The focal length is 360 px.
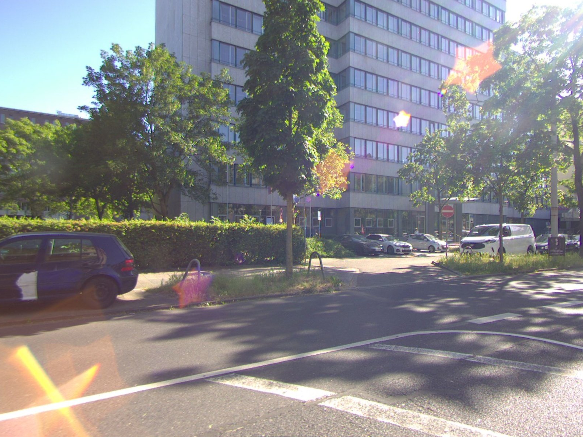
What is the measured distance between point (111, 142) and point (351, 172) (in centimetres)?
2539

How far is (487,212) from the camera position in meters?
53.6

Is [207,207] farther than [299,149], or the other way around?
[207,207]

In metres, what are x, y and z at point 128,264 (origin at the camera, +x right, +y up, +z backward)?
(-3.41, -0.94, -7.40)

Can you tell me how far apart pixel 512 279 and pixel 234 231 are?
30.6 ft

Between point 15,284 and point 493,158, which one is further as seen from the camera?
point 493,158

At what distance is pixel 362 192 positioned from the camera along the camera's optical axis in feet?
133

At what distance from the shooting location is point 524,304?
7.14 meters

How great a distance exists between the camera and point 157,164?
2644 centimetres

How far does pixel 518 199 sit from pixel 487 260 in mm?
29675

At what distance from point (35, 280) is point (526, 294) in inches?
402

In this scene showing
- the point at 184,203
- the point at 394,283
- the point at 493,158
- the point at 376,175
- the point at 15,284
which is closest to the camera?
the point at 15,284

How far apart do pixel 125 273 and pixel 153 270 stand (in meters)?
4.24

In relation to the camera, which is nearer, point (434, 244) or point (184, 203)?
point (434, 244)

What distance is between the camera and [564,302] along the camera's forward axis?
7305 millimetres

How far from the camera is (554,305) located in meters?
7.03

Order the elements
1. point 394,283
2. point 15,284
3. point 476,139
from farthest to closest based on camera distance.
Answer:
point 476,139
point 394,283
point 15,284

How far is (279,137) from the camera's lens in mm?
9083

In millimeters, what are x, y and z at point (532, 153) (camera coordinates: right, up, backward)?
(10235, 2649, -15639)

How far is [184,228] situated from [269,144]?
5.10 m

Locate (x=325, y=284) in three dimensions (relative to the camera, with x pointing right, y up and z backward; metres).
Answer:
(0.90, -1.69, -9.53)

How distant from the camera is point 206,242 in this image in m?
13.0

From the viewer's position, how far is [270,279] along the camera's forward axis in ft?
31.4
